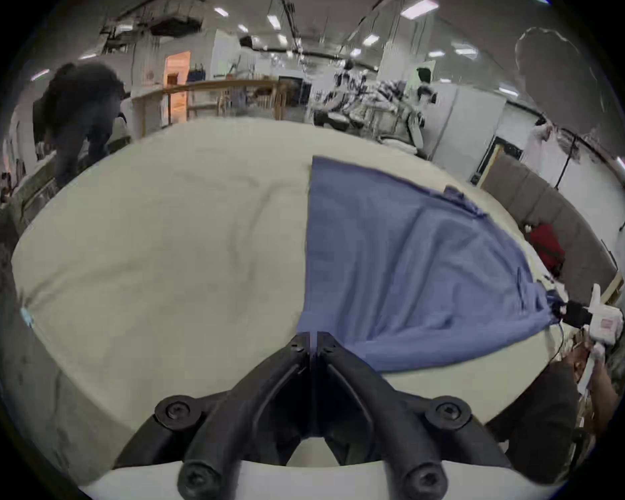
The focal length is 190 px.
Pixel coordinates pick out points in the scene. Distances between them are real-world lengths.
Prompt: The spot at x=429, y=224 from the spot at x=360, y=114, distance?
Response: roughly 195.4 inches

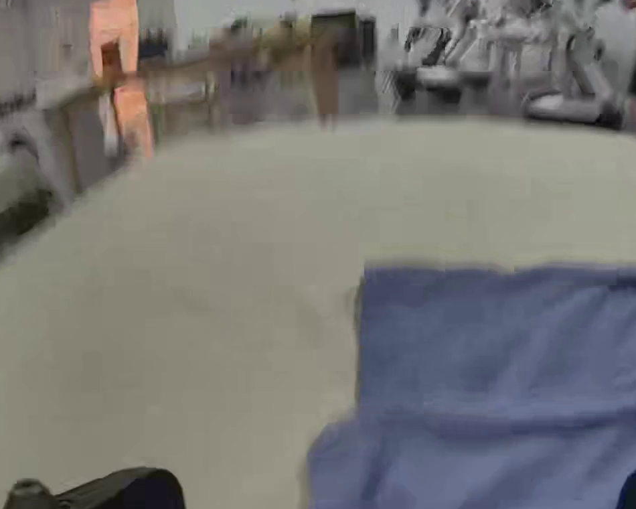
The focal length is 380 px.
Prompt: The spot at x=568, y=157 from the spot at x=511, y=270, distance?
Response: roughly 20.6 inches

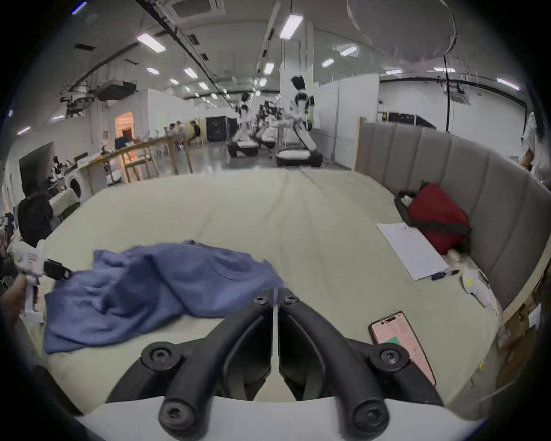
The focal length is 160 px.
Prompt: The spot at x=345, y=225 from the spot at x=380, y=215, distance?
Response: roughly 6.4 inches

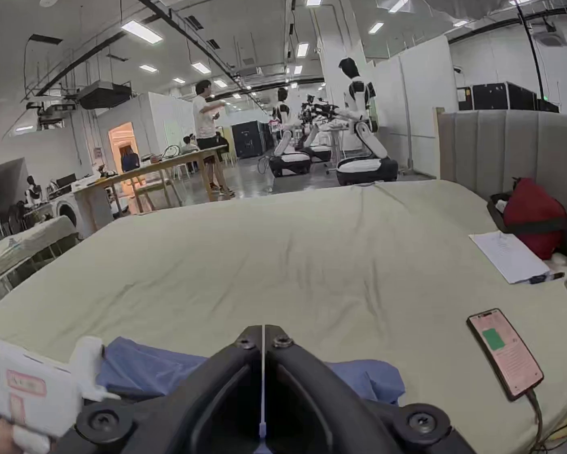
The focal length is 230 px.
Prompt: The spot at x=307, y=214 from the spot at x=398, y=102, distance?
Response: roughly 123.9 inches

